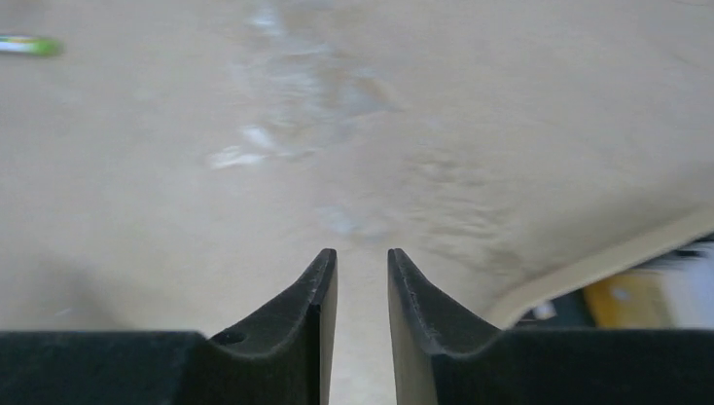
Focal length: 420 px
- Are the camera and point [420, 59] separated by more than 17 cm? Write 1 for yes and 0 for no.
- 1
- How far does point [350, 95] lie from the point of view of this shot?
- approx. 26.1 cm
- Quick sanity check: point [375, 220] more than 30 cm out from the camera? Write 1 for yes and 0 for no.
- 0
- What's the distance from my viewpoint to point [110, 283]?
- approx. 27.1 cm
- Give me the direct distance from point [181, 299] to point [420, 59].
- approx. 21.1 cm
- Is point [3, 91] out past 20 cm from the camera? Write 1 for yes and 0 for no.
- 1
